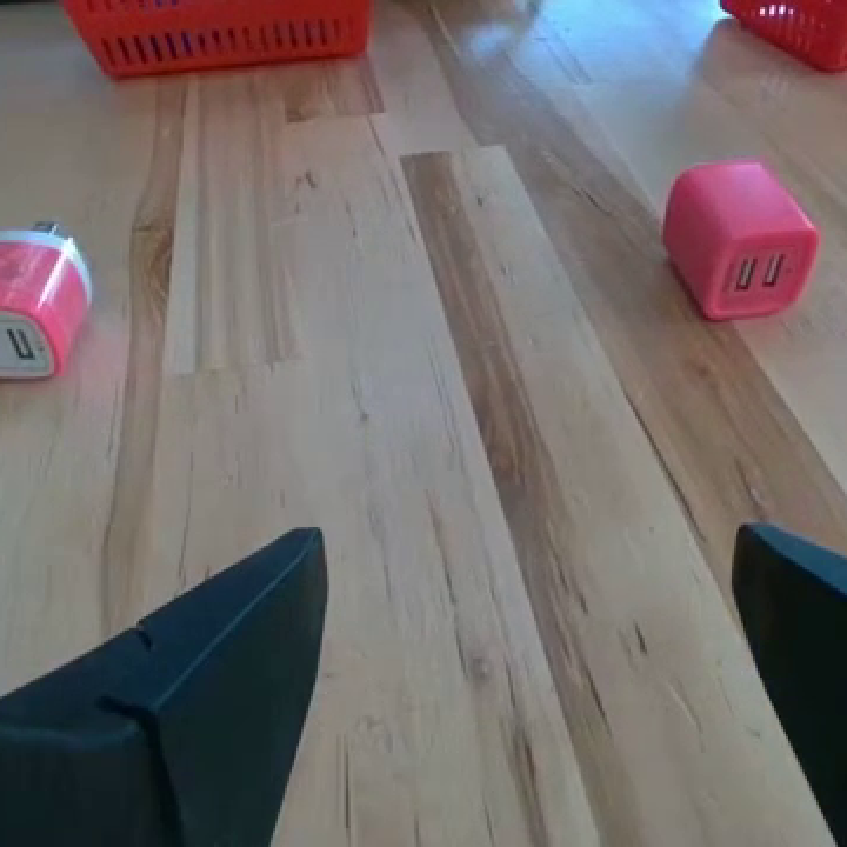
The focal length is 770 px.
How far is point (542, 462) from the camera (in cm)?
20.4
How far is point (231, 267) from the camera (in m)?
0.263
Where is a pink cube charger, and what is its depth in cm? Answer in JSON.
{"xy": [737, 231], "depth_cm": 22.0}
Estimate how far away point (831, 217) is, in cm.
28.2
